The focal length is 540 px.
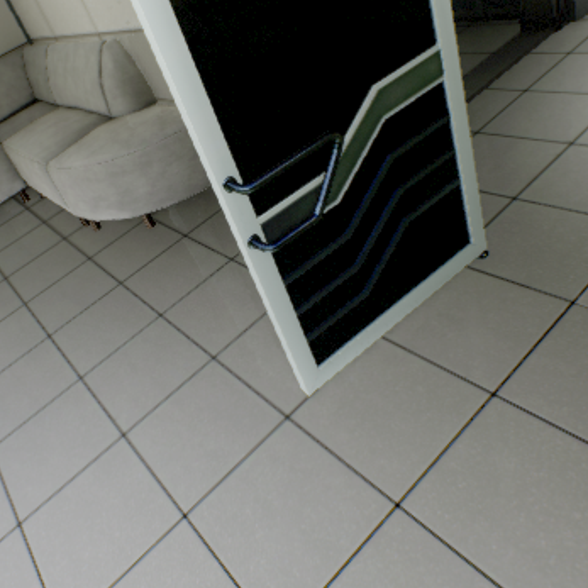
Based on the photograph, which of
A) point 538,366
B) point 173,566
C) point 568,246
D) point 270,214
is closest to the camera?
point 270,214

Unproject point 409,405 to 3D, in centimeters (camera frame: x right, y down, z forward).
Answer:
(38, 37, 204)

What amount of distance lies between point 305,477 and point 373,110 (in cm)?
124

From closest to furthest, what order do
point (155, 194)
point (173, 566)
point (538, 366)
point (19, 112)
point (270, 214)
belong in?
point (270, 214) < point (173, 566) < point (538, 366) < point (155, 194) < point (19, 112)

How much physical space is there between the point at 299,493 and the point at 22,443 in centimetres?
133

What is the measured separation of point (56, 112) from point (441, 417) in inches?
152

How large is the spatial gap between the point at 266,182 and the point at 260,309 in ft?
3.85

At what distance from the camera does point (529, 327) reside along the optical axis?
7.05 feet

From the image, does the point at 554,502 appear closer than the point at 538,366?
Yes

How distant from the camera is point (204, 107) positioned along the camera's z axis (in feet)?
4.63

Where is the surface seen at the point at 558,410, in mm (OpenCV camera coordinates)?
(793, 341, 1897)

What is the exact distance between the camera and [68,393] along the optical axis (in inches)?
100

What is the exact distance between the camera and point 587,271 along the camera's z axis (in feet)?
7.44

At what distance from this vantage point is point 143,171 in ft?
10.4

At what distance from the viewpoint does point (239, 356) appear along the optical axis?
243 centimetres

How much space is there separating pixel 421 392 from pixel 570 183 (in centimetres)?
132

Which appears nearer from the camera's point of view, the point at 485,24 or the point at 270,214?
the point at 270,214

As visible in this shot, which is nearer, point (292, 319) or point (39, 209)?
point (292, 319)

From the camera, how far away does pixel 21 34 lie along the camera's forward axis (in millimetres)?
4720

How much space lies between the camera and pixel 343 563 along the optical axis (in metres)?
1.72

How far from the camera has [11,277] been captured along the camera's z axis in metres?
3.60

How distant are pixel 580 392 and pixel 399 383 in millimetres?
547

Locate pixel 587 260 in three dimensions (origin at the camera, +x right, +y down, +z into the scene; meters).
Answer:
(1.11, -0.15, 2.31)
